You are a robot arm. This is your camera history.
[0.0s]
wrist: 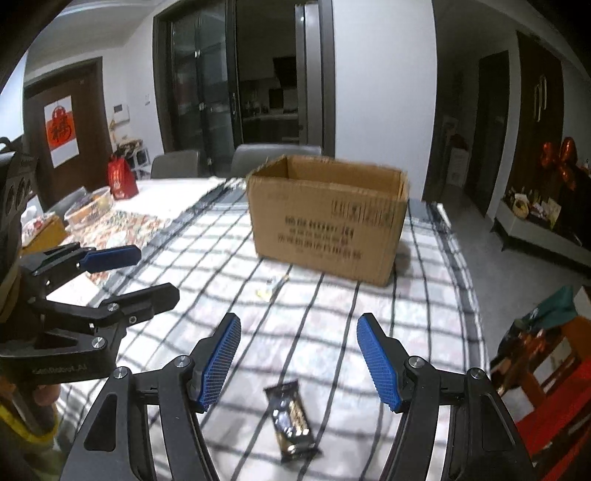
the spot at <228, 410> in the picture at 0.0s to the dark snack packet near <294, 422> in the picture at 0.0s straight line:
7 cm.
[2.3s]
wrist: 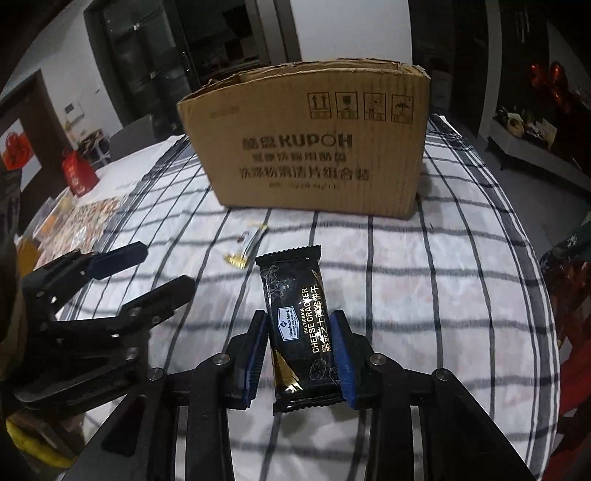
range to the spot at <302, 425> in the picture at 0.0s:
19 cm.
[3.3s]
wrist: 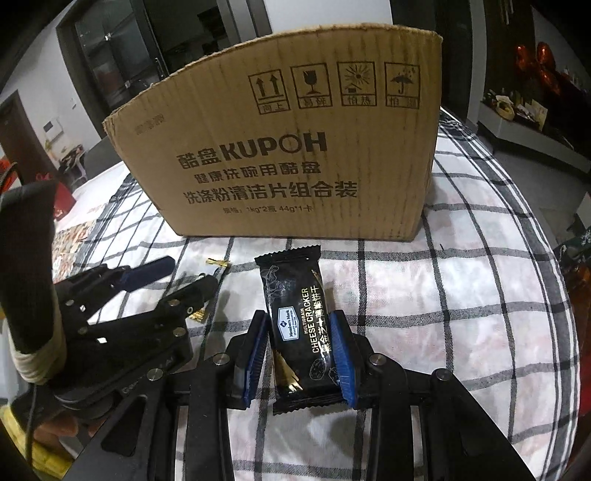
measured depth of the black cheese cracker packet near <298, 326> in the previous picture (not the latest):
12 cm.
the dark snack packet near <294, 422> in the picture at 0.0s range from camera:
19 cm.
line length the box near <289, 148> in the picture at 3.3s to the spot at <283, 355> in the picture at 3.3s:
11 cm.
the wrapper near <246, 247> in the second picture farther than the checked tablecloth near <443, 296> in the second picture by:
6 cm.
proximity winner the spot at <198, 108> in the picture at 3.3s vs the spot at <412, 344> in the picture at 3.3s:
The spot at <198, 108> in the picture at 3.3s.
